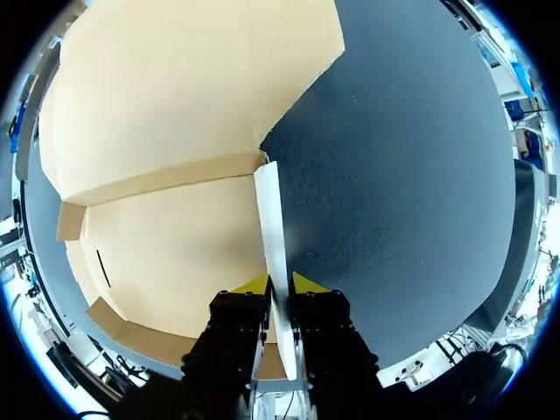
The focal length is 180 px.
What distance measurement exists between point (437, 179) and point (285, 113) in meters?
0.130

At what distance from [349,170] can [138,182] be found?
14.9 centimetres

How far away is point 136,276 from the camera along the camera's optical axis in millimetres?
120

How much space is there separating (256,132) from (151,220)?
0.099 metres

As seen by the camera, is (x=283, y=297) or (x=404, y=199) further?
(x=404, y=199)

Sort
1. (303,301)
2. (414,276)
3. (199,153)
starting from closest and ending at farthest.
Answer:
1. (303,301)
2. (199,153)
3. (414,276)

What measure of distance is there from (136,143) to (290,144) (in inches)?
4.43

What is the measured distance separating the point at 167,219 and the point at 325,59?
6.26 inches

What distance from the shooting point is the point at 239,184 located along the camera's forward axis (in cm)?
10.8

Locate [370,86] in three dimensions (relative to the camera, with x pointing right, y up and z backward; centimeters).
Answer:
(6.4, 9.0, -10.0)

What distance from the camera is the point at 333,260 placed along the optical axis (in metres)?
0.119

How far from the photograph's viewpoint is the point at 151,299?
0.397 feet

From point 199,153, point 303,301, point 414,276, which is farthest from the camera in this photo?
point 414,276

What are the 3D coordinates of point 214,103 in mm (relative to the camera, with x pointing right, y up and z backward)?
(-42, 66, -96)

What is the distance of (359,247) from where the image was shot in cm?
11.7

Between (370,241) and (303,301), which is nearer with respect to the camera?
(303,301)

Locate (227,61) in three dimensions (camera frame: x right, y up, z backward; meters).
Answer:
(-0.037, 0.102, -0.092)

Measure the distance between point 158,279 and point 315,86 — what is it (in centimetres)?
18.7

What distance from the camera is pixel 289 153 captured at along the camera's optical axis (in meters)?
0.108

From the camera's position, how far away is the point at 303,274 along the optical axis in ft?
0.394

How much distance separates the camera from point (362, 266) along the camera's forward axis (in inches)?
4.71

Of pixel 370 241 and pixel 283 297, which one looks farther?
pixel 370 241

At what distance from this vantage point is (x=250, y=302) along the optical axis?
0.072 m
